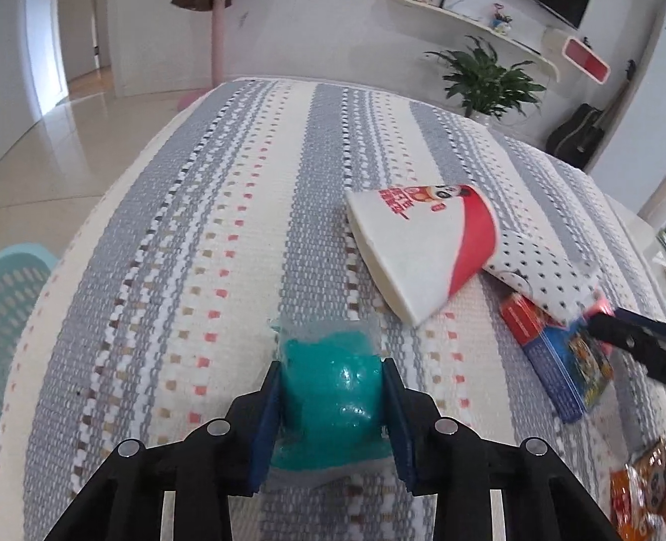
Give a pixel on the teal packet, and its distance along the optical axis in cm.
(330, 403), 9.6 centimetres
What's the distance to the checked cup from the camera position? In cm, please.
Checked cup not visible
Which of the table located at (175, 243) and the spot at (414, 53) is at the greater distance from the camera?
The spot at (414, 53)
